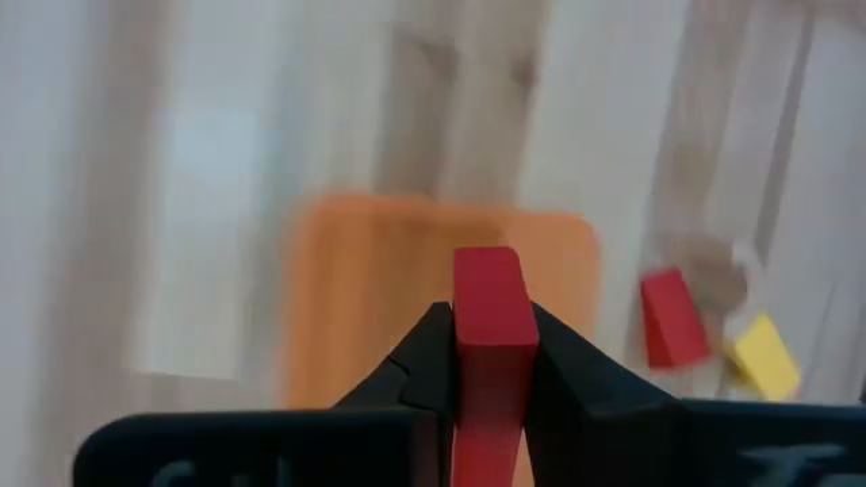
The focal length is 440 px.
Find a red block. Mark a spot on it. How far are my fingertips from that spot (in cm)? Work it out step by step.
Where the fingertips would meet: pixel (477, 325), depth ≈ 11.0 cm
Red block: pixel (494, 318), depth ≈ 8.2 cm
Forward = object depth - fingertip depth = 8.2 - 11.0 = -2.8 cm
Right of the fingertips ≈ 0.1 cm
Down from the fingertips ≈ -0.6 cm
Total distance = √(forward² + right² + down²) = √((-2.8)² + 0.1² + (-0.6)²) = 2.9 cm
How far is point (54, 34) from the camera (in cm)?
17.6
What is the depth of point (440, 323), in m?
0.092
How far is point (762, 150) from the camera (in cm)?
28.2
